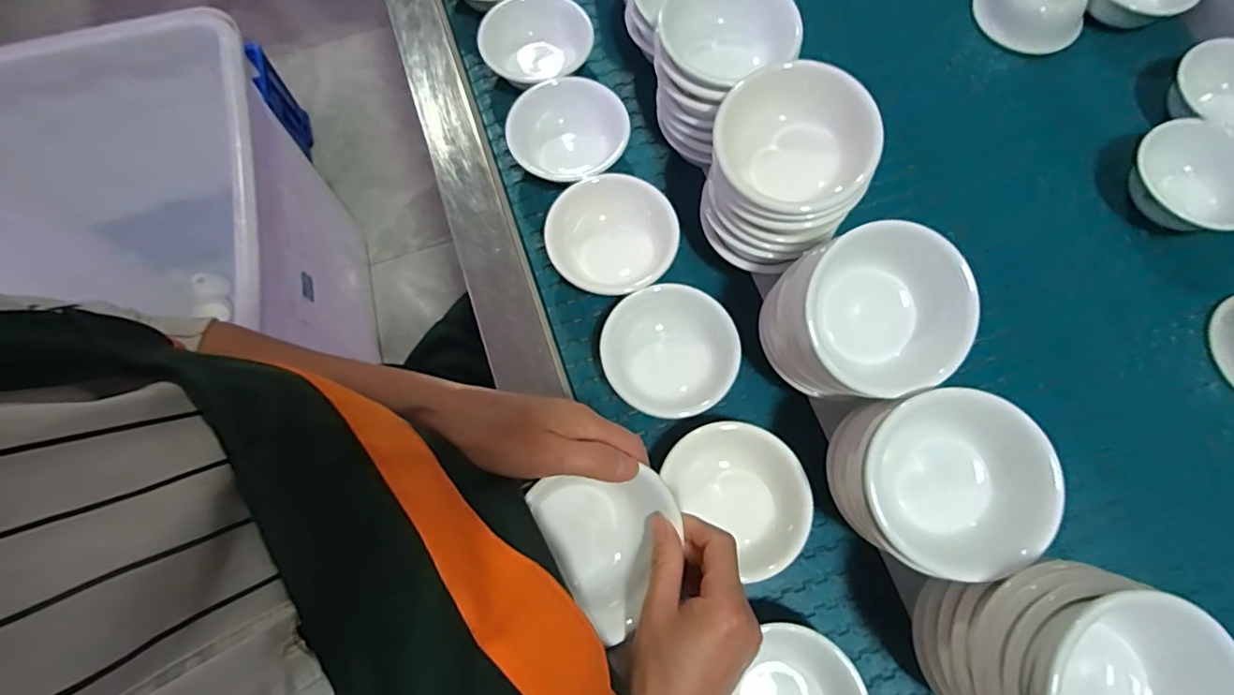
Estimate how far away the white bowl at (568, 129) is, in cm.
53.1
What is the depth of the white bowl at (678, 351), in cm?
46.6
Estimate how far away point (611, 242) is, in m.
0.472
